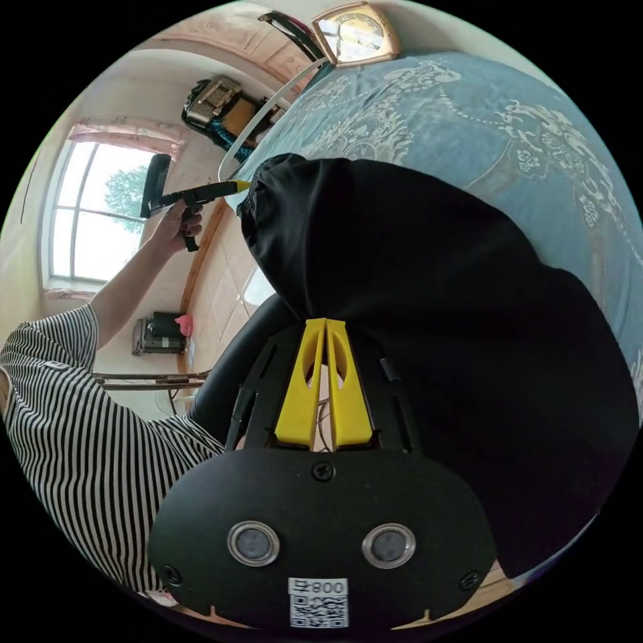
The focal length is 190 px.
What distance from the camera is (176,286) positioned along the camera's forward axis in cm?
304.4

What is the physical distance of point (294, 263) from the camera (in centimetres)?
35.2

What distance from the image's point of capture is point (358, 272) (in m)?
0.272

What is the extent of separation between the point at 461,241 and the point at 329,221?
0.681ft

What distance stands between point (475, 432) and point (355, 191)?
38.4 centimetres

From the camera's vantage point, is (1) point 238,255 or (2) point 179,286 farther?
(2) point 179,286

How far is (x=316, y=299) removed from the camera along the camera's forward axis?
1.034 feet

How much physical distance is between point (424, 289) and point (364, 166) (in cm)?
22.2

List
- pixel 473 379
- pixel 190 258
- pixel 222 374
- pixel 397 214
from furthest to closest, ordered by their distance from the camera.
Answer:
1. pixel 190 258
2. pixel 222 374
3. pixel 397 214
4. pixel 473 379

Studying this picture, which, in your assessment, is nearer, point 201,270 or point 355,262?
point 355,262

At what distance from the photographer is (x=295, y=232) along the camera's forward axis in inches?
14.29

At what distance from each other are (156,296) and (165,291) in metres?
0.235

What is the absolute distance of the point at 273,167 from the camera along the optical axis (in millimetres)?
356

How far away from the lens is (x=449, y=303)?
194 mm

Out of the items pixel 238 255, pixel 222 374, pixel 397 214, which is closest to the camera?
pixel 397 214

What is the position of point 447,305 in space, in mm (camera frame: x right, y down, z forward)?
(145, -26, 196)

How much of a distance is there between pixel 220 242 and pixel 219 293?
90.3 centimetres

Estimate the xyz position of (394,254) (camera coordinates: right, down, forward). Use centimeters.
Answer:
(9.5, -9.9, 23.7)

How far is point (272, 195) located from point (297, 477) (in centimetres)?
52.8

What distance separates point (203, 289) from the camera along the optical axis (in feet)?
8.995

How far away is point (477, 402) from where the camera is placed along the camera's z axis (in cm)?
16.8

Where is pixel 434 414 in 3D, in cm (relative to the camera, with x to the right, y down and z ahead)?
(13.6, 10.8, 19.6)

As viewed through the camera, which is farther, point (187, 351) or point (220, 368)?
point (187, 351)
